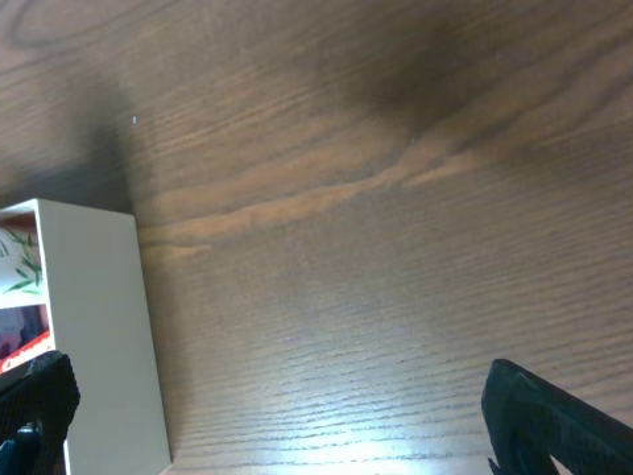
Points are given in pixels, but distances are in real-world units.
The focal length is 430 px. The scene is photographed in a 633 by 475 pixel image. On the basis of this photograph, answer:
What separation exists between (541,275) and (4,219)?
1.060 ft

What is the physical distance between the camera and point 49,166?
345mm

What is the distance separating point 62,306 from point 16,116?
0.23 m

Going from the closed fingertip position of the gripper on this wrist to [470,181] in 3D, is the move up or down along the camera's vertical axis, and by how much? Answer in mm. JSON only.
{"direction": "up", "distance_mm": 68}

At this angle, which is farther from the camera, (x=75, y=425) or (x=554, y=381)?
(x=554, y=381)

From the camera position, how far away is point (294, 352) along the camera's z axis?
0.28m

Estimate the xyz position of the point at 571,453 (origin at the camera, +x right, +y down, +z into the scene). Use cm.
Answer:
(3.9, 3.3, 7.0)

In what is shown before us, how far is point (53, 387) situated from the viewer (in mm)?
82

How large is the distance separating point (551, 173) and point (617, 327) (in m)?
0.09

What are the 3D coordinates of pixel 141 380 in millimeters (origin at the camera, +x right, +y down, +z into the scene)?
(-122, 100, 287)

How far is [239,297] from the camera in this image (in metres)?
0.30

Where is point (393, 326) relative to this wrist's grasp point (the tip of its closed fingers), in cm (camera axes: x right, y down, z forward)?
(5.7, 2.1, 17.8)

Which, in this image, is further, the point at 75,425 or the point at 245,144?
the point at 245,144

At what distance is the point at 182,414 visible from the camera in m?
0.30

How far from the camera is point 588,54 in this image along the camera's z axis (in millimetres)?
257

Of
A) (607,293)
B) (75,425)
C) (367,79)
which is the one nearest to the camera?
(75,425)

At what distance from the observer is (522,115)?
263 millimetres

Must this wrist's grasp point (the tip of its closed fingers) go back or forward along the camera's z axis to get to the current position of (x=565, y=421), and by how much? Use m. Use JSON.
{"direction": "back", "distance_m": 0.021}

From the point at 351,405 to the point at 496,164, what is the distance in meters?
0.17

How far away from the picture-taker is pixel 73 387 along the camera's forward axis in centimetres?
9.1

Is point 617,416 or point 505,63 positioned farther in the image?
point 505,63

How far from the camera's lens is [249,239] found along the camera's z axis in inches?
11.73

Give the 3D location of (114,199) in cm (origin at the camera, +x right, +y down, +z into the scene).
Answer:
(-16.2, -3.0, 32.7)

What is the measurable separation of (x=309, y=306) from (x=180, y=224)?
0.376ft

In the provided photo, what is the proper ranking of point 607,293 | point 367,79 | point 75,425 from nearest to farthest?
point 75,425 < point 607,293 < point 367,79

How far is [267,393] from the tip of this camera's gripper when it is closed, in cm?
20.8

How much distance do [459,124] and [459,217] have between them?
0.06 m
